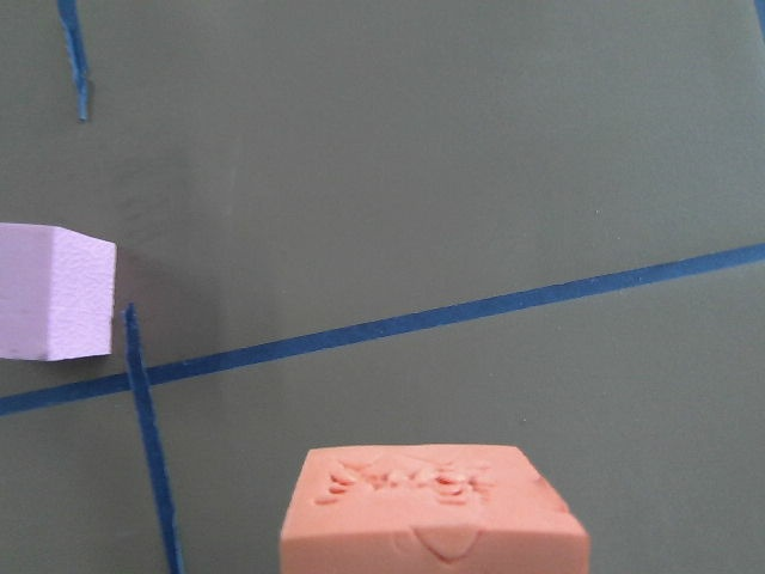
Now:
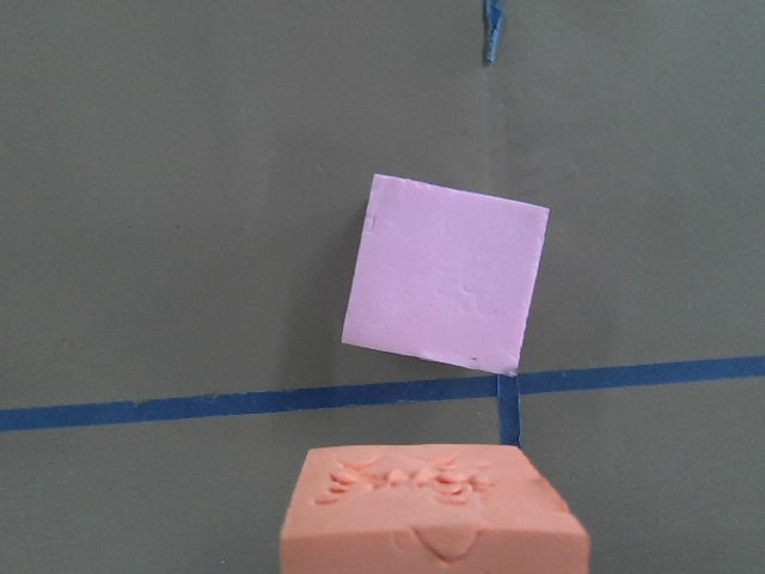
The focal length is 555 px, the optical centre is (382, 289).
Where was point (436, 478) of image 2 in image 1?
moved
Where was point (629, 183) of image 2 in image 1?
[213, 196]
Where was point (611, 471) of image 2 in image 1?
[238, 437]
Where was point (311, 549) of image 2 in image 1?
moved
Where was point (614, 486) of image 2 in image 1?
[243, 449]
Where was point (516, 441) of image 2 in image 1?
[154, 424]
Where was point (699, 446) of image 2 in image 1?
[311, 404]
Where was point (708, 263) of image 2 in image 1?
[291, 250]
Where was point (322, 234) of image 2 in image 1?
out of view
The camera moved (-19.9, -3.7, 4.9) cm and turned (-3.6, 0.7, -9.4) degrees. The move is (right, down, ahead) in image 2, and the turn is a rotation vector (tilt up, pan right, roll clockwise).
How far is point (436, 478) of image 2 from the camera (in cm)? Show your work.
In image 1: it moved, so can't triangulate
Depth by eye ≈ 13.2 cm
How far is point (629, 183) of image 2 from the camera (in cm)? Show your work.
In image 1: (213, 196)
Lens distortion: small
With the camera's turn undone = (213, 196) rotated by (3.6, -0.7, 9.4) degrees = (224, 132)
Parallax in x = 224 - 629 = -405 px
Pixels from centre = 224 - 382 = -158 px
Depth = (focal length × move right - pixels from centre × move ahead) / parallax = (555 × (-19.9) - (-158) × 4.9) / (-405) = (-11044.5 - (-774.2)) / (-405) = -10270.3 / (-405) = 25.4 cm
